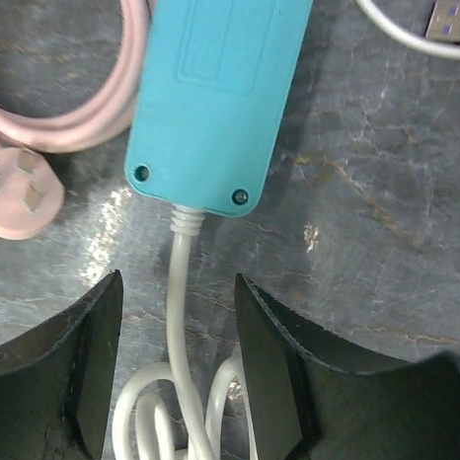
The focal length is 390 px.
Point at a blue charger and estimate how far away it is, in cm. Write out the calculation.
Position in the image: (223, 50)
Endpoints: (143, 72), (283, 107)
Size in pixels = √((283 − 143)² + (107 − 72)²) = 144 px
True size ≈ 4.9 cm
Depth = focal length × true size ÷ size in pixels = 390 × 4.9 ÷ 144 = 13.3 cm
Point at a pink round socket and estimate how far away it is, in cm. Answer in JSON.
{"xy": [15, 190], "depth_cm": 15.5}
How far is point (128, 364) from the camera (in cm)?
18.7
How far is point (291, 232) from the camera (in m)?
0.163
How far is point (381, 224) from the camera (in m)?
0.156
